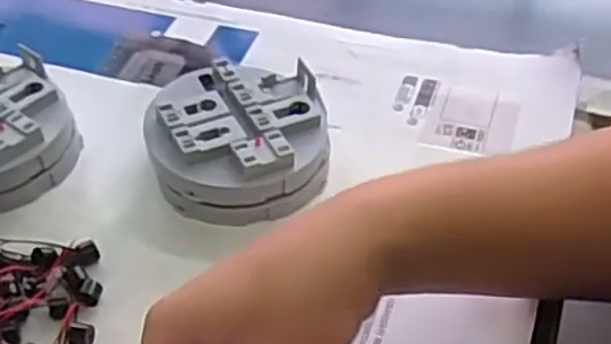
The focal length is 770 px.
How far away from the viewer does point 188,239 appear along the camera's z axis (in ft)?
1.38

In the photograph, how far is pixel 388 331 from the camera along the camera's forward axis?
0.38 metres

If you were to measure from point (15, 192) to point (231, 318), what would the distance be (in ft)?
0.69

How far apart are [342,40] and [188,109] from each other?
0.505ft

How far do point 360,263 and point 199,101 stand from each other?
191mm

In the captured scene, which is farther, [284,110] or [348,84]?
[348,84]

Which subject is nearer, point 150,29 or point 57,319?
point 57,319

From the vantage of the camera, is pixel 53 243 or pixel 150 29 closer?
pixel 53 243

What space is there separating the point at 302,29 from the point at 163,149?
178 mm

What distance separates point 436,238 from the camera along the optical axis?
0.31 meters

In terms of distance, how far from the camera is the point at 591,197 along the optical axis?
1.081 feet

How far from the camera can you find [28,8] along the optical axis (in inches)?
23.36

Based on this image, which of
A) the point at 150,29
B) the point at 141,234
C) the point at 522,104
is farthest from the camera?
the point at 150,29

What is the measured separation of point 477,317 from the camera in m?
0.38

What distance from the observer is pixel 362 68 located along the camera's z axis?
0.53 meters

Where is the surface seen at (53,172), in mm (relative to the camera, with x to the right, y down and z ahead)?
(-148, 1, 449)

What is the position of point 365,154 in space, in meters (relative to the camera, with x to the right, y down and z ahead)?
(0.037, -0.010, 0.473)

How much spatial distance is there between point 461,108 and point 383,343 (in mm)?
187

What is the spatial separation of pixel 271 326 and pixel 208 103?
19.3 centimetres

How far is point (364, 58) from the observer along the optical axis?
1.758 ft

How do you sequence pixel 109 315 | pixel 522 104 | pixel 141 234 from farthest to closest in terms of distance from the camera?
pixel 522 104 > pixel 141 234 > pixel 109 315

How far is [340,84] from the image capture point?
0.52 metres

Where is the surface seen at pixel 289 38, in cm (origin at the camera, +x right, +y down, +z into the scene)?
(-1.1, -9.2, 55.4)
